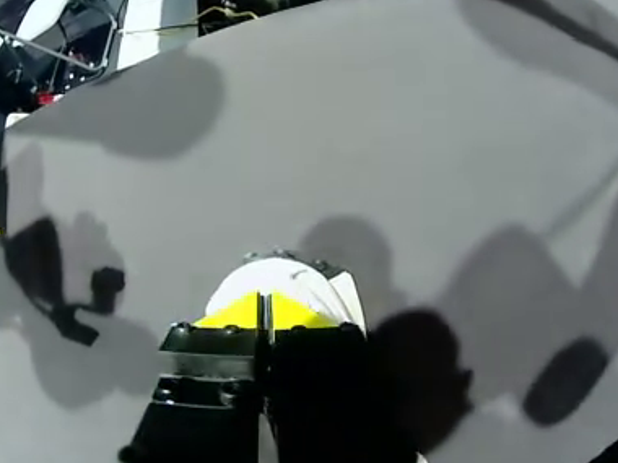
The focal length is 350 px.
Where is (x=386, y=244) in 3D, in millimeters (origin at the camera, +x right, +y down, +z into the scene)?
(60, 11, 264)

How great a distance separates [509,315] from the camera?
0.776ft

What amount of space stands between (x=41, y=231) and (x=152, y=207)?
170mm

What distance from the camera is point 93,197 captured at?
1.033 ft

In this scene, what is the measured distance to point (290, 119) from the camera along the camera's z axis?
0.972 ft

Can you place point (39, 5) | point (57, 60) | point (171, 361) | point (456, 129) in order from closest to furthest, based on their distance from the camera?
1. point (171, 361)
2. point (456, 129)
3. point (39, 5)
4. point (57, 60)

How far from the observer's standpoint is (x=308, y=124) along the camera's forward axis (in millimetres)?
293

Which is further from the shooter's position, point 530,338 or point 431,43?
point 431,43

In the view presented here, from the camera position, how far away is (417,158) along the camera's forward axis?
272mm

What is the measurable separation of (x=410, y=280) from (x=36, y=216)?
0.414m

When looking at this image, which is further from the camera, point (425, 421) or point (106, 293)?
point (106, 293)

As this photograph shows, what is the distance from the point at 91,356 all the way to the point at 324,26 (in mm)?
417

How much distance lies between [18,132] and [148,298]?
357 millimetres

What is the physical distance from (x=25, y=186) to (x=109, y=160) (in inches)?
6.32

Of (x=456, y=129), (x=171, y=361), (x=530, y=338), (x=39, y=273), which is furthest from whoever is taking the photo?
(x=39, y=273)

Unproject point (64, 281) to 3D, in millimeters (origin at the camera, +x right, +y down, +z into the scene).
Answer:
(-258, 67, 301)

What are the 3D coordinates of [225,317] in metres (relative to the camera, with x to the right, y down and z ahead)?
(-0.022, 0.024, 0.090)

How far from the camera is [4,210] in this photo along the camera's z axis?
1.108ft

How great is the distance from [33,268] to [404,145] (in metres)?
0.424

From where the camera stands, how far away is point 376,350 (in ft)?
0.821

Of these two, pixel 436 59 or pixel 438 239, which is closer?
pixel 438 239

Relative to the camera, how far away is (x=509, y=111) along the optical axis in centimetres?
26.4

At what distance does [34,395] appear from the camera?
11.03 inches
